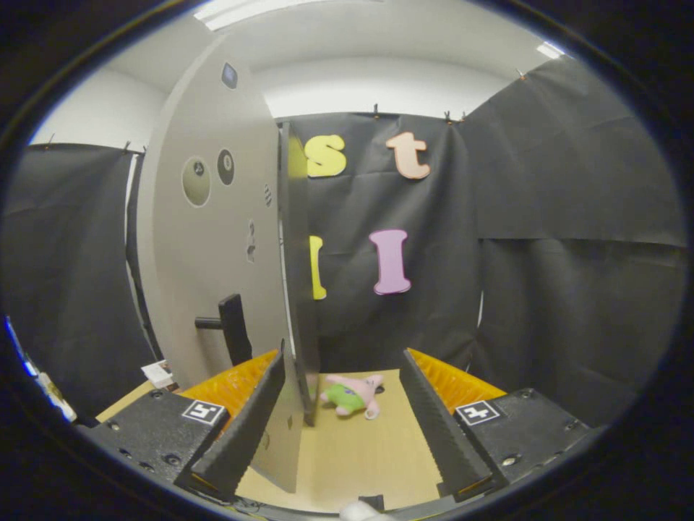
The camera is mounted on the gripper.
Compute the depth of point x=319, y=276 in camera coordinates. Use a full sentence.

In camera coordinates, point x=319, y=276 has a depth of 102 centimetres.

depth of point x=406, y=145
Use a full sentence.

The scene depth at point x=406, y=145 is 96 centimetres.

Compute the norm of the vector from point x=316, y=98 to point x=406, y=145. Use a full sentence.

A straight line from point x=316, y=98 to point x=406, y=145 would be 63 centimetres long.

In this picture, how far from the camera is point x=463, y=221? Use a full sentence.

From the lens, point x=463, y=221 is about 96 centimetres away.

In this picture, how far from the camera is point x=316, y=98? Use a full sentence.

The scene depth at point x=316, y=98 is 100 centimetres.

What's the distance from my viewpoint to point x=445, y=291? Use a full sentence.

The camera is separated from point x=445, y=291 by 100 centimetres.

